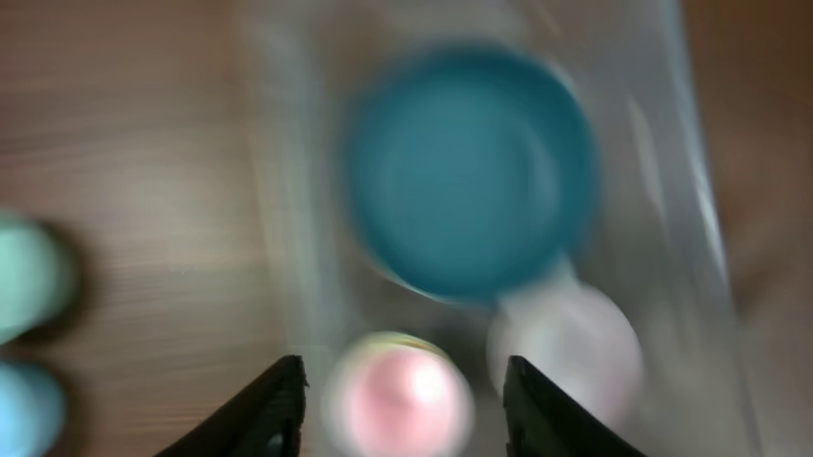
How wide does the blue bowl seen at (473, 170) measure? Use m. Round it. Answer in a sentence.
The span of the blue bowl seen at (473, 170) from edge to edge is 0.21 m.
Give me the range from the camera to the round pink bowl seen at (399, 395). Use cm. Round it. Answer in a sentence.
Looking through the camera, the round pink bowl seen at (399, 395) is about 25 cm away.
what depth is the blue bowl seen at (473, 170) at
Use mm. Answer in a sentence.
Along the camera's viewing axis, the blue bowl seen at (473, 170) is 370 mm out.
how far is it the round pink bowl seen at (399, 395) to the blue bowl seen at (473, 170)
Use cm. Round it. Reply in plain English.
Straight-line distance, the round pink bowl seen at (399, 395) to the blue bowl seen at (473, 170): 20 cm.
